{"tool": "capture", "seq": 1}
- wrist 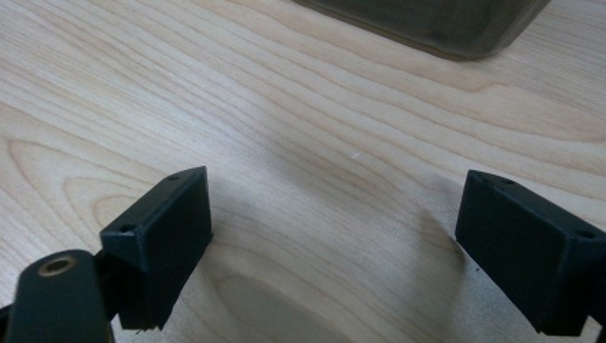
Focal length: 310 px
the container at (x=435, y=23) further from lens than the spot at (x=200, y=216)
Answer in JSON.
{"result": true}
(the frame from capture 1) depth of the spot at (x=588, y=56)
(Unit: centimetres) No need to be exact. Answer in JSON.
{"result_cm": 15}
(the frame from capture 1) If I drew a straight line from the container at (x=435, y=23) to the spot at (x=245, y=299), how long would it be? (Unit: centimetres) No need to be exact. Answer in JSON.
{"result_cm": 13}
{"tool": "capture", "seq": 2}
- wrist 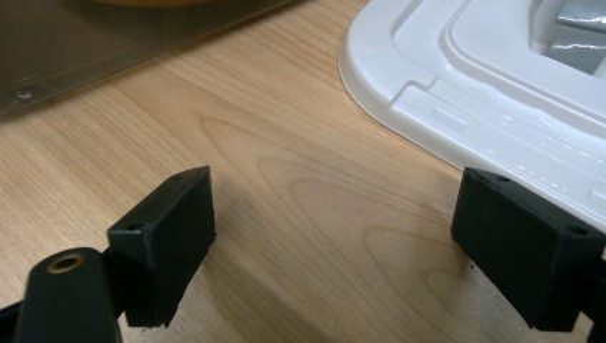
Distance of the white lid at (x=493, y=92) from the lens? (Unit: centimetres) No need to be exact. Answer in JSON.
{"result_cm": 12}
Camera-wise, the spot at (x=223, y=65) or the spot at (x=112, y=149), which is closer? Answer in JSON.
{"result": "spot at (x=112, y=149)"}
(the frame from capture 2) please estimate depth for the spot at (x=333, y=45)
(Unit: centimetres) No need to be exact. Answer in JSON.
{"result_cm": 14}
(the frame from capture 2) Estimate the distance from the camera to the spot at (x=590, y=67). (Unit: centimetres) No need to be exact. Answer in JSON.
{"result_cm": 12}
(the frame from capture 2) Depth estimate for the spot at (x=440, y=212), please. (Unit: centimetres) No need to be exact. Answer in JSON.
{"result_cm": 10}
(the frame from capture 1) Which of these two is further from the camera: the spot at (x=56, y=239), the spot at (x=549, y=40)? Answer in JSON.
{"result": "spot at (x=549, y=40)"}
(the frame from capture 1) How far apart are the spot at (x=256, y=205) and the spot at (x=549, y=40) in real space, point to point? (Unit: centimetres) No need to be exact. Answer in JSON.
{"result_cm": 16}
